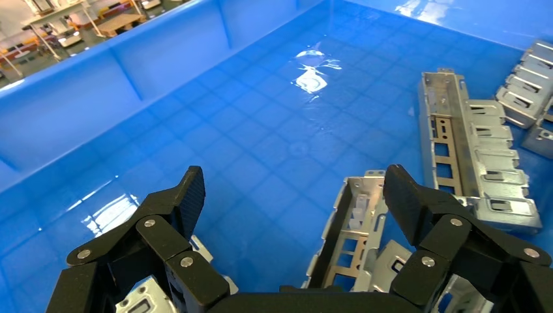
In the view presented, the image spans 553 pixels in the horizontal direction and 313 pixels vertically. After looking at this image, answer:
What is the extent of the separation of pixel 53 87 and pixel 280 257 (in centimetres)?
22.2

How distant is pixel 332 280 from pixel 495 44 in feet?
1.034

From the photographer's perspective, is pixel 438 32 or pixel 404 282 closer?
pixel 404 282

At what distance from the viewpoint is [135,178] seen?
0.232m

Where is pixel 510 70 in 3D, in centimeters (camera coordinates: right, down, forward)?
(23.0, -8.8, 27.7)

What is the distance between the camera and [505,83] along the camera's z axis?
0.247 metres

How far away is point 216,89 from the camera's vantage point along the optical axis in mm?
291

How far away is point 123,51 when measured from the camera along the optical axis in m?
0.247

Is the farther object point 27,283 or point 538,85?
point 538,85

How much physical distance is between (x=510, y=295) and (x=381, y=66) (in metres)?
0.253

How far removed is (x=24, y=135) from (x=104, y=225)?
0.105 metres

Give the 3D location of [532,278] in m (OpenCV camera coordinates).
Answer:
(0.073, 0.034, 0.080)

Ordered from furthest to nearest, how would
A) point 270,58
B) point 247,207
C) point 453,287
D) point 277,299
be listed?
point 270,58 > point 247,207 > point 453,287 > point 277,299

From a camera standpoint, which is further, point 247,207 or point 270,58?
point 270,58

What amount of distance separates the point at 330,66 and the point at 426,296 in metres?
0.268

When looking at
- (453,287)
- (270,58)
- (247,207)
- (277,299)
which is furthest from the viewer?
(270,58)

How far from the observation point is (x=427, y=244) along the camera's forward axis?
0.298 feet

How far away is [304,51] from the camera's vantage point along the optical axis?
322 millimetres

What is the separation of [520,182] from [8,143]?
0.382m

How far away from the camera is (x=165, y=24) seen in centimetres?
26.3

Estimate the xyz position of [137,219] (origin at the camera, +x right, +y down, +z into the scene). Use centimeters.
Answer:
(-5.4, 2.3, 11.0)

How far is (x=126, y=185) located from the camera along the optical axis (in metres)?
0.229

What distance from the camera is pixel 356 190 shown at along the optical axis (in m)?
0.203
